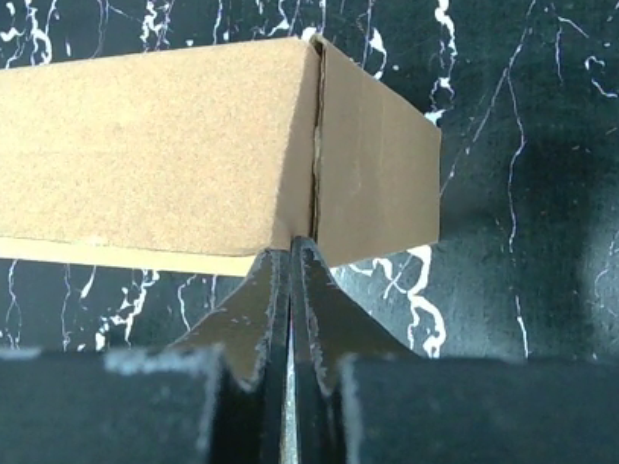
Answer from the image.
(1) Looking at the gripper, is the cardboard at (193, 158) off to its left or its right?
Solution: Left.
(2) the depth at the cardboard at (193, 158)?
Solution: 15.1 centimeters.
